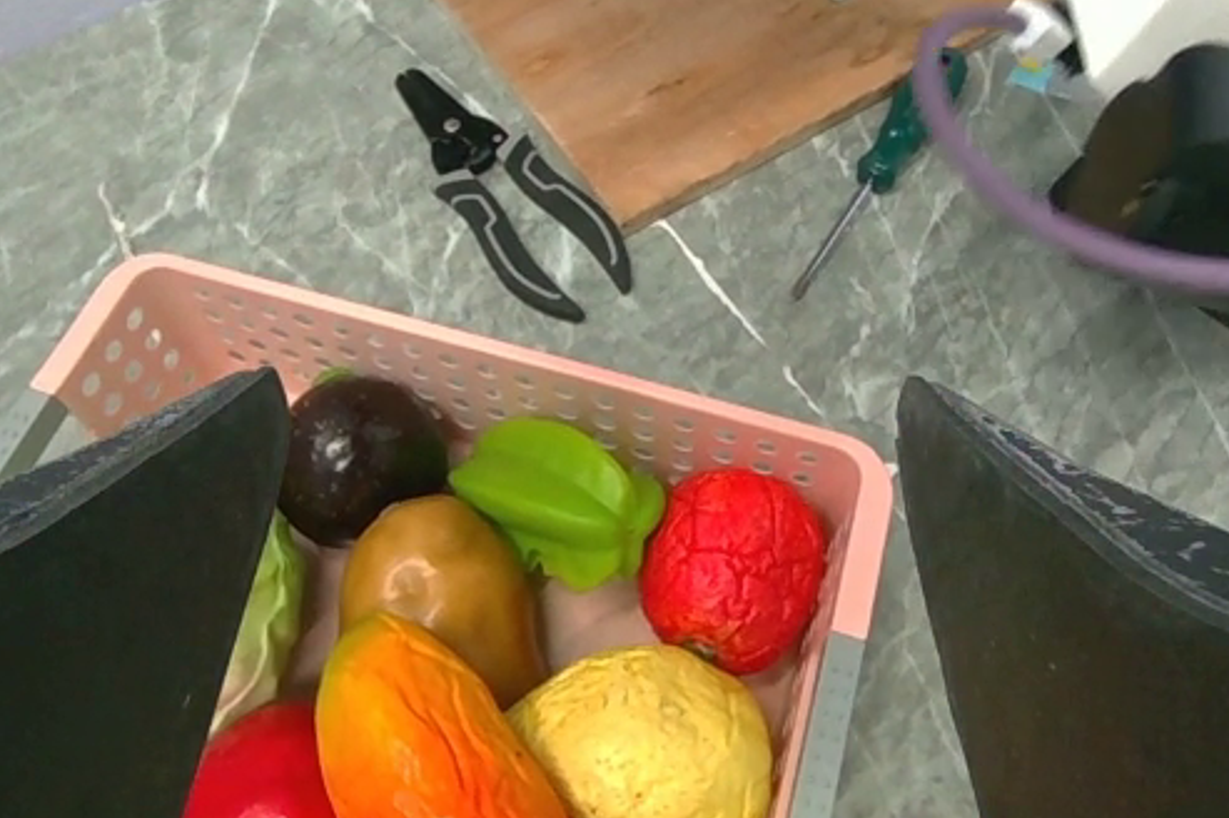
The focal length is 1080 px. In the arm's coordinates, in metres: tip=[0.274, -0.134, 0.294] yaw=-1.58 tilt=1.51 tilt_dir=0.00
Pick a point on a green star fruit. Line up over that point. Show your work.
Green star fruit: at (564, 492)
Going straight down, the gripper lands at: (632, 746)
Gap right in the picture ≈ -0.024 m
Gap up in the picture ≈ 0.081 m
Picture right, in the arm's axes = (cos(yaw), sin(yaw)) = (cos(-1.58), sin(-1.58)) = (-0.009, -1.000)
Picture up, in the arm's axes = (-sin(yaw), cos(yaw)) = (1.000, -0.009)
Move = gap right × picture right + gap up × picture up = -0.024 × (-0.009, -1.000) + 0.081 × (1.000, -0.009) = (0.081, 0.023) m
New position = tip + move = (0.274, -0.134) + (0.081, 0.023) = (0.355, -0.111) m
Distance to move = √(0.081² + 0.023²) = 0.084 m
Lined up already (within 0.02 m)? 0.084 ≥ 0.02, so no
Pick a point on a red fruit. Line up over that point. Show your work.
Red fruit: at (731, 562)
Going straight down, the gripper lands at: (632, 746)
Gap right in the picture ≈ 0.031 m
Gap up in the picture ≈ 0.058 m
Picture right, in the arm's axes = (cos(yaw), sin(yaw)) = (cos(-1.58), sin(-1.58)) = (-0.009, -1.000)
Picture up, in the arm's axes = (-sin(yaw), cos(yaw)) = (1.000, -0.009)
Move = gap right × picture right + gap up × picture up = 0.031 × (-0.009, -1.000) + 0.058 × (1.000, -0.009) = (0.058, -0.032) m
New position = tip + move = (0.274, -0.134) + (0.058, -0.032) = (0.332, -0.166) m
Distance to move = √(0.058² + (-0.032)²) = 0.066 m
Lined up already (within 0.02 m)? 0.066 ≥ 0.02, so no
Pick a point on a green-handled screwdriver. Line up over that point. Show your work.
Green-handled screwdriver: at (873, 168)
Going straight down, the gripper lands at: (632, 746)
Gap right in the picture ≈ 0.109 m
Gap up in the picture ≈ 0.265 m
Picture right, in the arm's axes = (cos(yaw), sin(yaw)) = (cos(-1.58), sin(-1.58)) = (-0.009, -1.000)
Picture up, in the arm's axes = (-sin(yaw), cos(yaw)) = (1.000, -0.009)
Move = gap right × picture right + gap up × picture up = 0.109 × (-0.009, -1.000) + 0.265 × (1.000, -0.009) = (0.264, -0.111) m
New position = tip + move = (0.274, -0.134) + (0.264, -0.111) = (0.538, -0.245) m
Distance to move = √(0.264² + (-0.111)²) = 0.286 m
Lined up already (within 0.02 m)? 0.286 ≥ 0.02, so no
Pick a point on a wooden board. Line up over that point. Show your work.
Wooden board: at (699, 18)
Going straight down, the gripper lands at: (632, 746)
Gap right in the picture ≈ 0.029 m
Gap up in the picture ≈ 0.367 m
Picture right, in the arm's axes = (cos(yaw), sin(yaw)) = (cos(-1.58), sin(-1.58)) = (-0.009, -1.000)
Picture up, in the arm's axes = (-sin(yaw), cos(yaw)) = (1.000, -0.009)
Move = gap right × picture right + gap up × picture up = 0.029 × (-0.009, -1.000) + 0.367 × (1.000, -0.009) = (0.367, -0.032) m
New position = tip + move = (0.274, -0.134) + (0.367, -0.032) = (0.641, -0.166) m
Distance to move = √(0.367² + (-0.032)²) = 0.368 m
Lined up already (within 0.02 m)? 0.368 ≥ 0.02, so no
